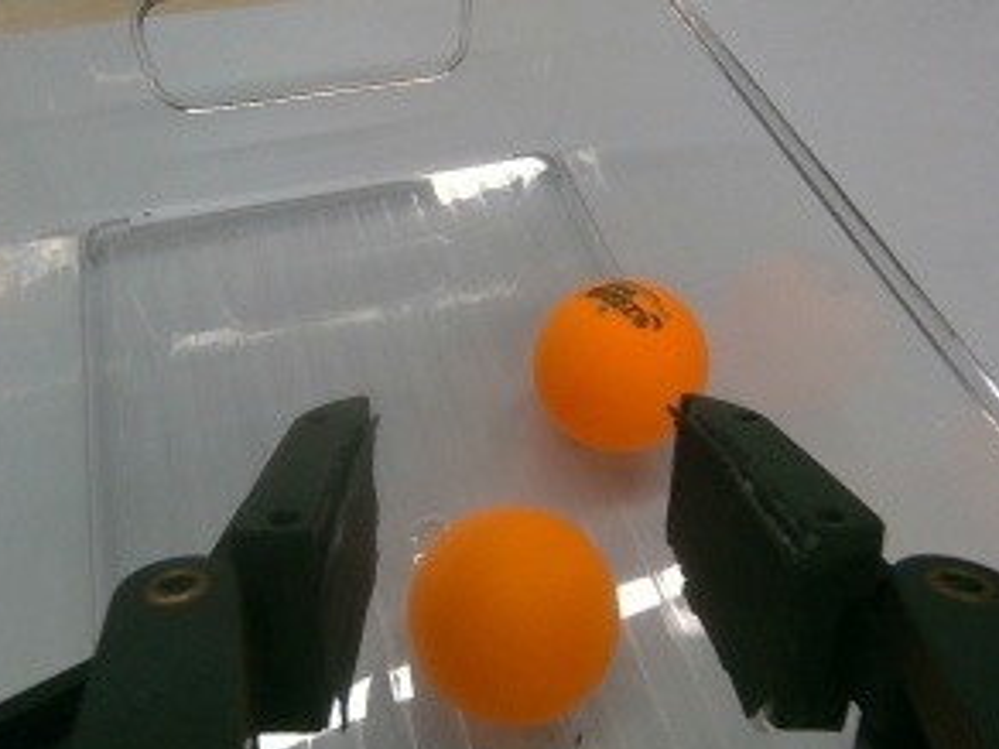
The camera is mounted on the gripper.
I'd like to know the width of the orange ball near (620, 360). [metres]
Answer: About 0.038 metres, judging by the image.
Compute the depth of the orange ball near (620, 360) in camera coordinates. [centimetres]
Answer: 16.0 centimetres from the camera.
